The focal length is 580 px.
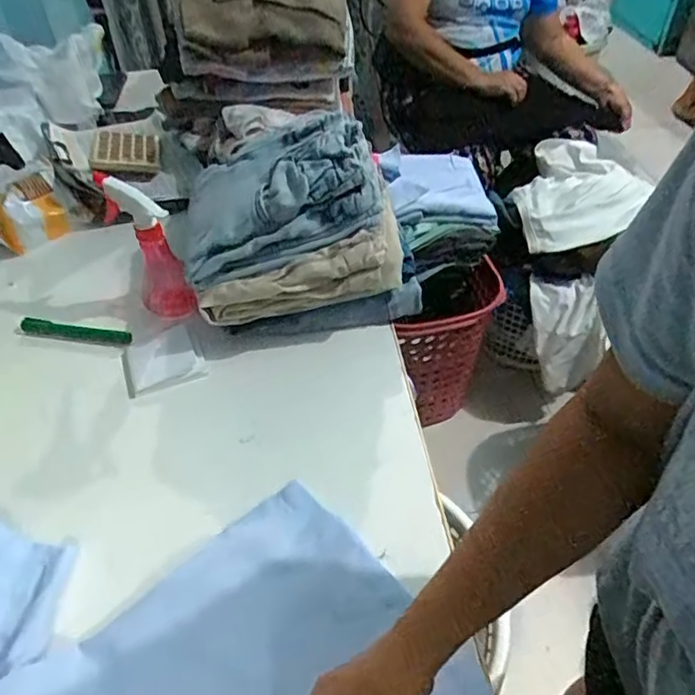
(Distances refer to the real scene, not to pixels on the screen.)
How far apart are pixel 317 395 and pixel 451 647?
34.6 centimetres

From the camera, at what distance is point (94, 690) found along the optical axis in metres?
0.425

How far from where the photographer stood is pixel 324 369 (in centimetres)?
68.7

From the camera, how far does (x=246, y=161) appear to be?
0.704 m

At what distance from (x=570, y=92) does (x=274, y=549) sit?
5.109 feet

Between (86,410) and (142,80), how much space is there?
34.81 inches

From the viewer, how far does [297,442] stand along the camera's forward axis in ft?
2.118

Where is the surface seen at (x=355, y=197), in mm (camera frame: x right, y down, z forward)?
(9, -160, 616)

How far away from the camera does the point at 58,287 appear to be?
82.6cm

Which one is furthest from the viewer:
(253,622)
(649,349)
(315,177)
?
(315,177)

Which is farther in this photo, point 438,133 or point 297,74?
point 438,133

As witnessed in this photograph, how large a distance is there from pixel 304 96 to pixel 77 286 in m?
0.452

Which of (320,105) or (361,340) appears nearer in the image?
(361,340)

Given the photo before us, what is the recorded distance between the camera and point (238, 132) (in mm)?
821

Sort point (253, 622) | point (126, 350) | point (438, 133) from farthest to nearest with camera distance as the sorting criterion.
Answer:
point (438, 133) → point (126, 350) → point (253, 622)

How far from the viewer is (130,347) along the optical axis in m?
0.702

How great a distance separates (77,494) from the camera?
590mm

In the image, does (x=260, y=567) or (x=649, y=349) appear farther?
(x=260, y=567)

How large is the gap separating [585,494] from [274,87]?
2.491 feet

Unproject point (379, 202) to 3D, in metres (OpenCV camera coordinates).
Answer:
(0.035, -0.158, 0.628)

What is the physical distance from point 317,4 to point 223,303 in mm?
536

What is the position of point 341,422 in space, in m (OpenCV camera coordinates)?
(-0.007, 0.085, 0.655)

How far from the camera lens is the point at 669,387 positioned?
0.291 m
